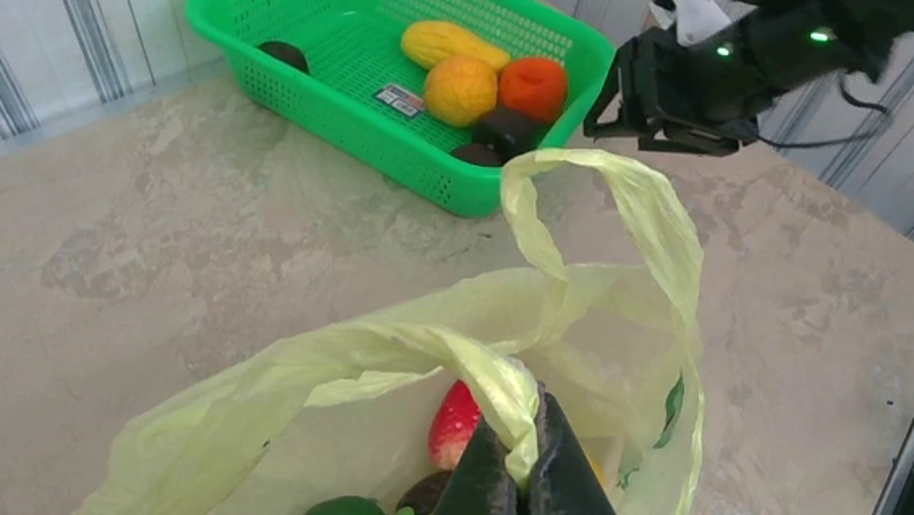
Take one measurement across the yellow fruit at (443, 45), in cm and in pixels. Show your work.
Real size ≈ 10.6 cm
Endpoints: (401, 43), (497, 48)
Size in the image = √((497 − 401)² + (48 − 43)²) = 96 px
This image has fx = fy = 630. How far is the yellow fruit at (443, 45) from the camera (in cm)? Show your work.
Distance from the camera = focal length × real size ÷ size in the image = 630 × 10.6 ÷ 96 = 69.6 cm
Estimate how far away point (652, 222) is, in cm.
17.6
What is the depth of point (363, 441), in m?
0.433
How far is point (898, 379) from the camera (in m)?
0.559
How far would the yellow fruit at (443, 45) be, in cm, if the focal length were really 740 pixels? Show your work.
Distance from the camera = focal length × real size ÷ size in the image = 740 × 10.6 ÷ 96 = 81.7 cm
